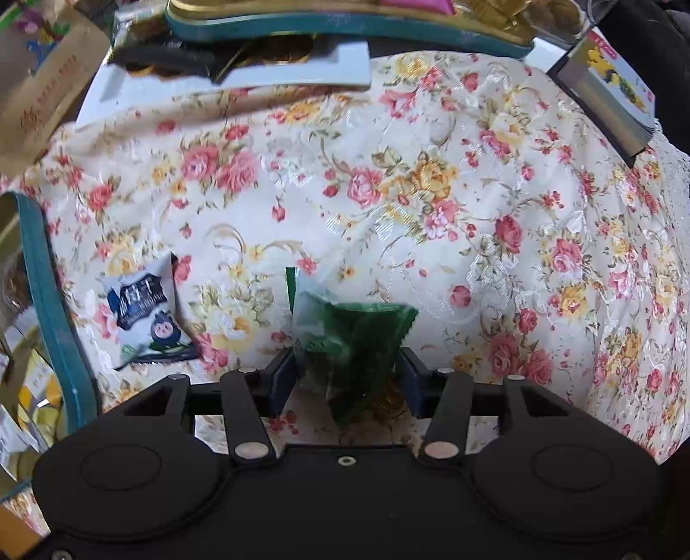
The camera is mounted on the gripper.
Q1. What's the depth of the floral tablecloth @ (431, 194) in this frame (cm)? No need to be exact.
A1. 18 centimetres.

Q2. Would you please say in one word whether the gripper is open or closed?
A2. Open

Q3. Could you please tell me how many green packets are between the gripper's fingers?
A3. There is one green packet between the fingers.

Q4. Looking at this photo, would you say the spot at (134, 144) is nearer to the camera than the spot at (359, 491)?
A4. No.

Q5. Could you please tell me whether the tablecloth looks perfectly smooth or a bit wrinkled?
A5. A bit wrinkled

